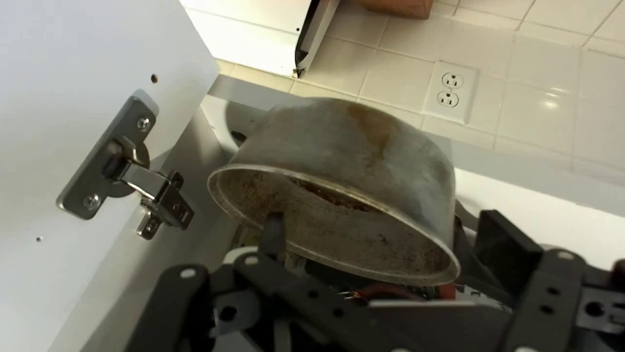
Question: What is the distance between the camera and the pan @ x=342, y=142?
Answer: about 15.7 centimeters

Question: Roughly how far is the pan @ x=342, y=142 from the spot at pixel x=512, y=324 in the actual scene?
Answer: about 9.8 centimeters

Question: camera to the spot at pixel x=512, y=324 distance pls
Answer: about 7.7 centimeters

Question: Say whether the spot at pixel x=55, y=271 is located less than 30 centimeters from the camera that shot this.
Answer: yes

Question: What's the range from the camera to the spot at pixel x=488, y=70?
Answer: about 58.4 centimeters

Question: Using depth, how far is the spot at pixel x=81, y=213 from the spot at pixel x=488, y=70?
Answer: about 60.3 centimeters

